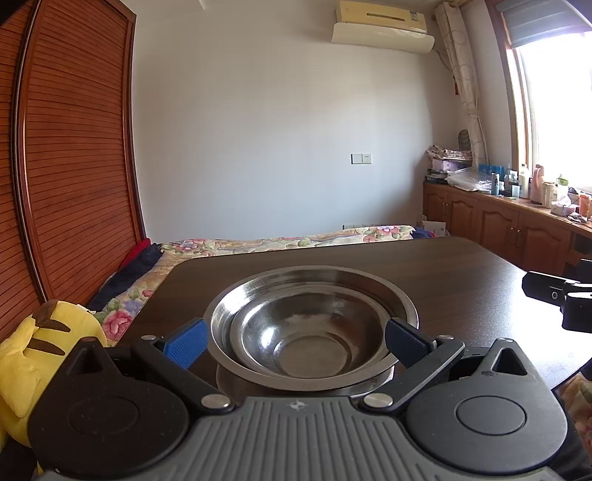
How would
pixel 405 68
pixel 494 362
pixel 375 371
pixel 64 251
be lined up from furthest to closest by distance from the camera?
pixel 405 68, pixel 64 251, pixel 375 371, pixel 494 362

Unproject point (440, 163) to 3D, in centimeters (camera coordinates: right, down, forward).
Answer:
(114.2, -76.1, 193.3)

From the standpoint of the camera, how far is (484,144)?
5.467 ft

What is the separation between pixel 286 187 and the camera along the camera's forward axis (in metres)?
2.152

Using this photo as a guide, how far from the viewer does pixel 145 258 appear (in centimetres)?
111.6

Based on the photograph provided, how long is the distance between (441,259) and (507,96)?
1.865m

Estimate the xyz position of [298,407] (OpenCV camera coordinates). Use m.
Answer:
(0.000, 0.036, 0.060)

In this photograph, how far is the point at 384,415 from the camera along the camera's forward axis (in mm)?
57

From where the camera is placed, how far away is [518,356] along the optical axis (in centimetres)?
6.9

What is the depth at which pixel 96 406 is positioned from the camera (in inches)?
1.87

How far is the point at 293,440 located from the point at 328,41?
2.497m

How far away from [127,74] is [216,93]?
40.36 inches

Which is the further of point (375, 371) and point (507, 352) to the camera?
point (375, 371)

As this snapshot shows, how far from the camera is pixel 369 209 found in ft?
7.392

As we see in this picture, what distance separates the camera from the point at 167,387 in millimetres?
68

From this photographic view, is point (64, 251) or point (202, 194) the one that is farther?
point (202, 194)

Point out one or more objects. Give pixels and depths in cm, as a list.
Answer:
- worktop (462, 281): 40.0 cm

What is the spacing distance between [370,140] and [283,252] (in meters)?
1.867
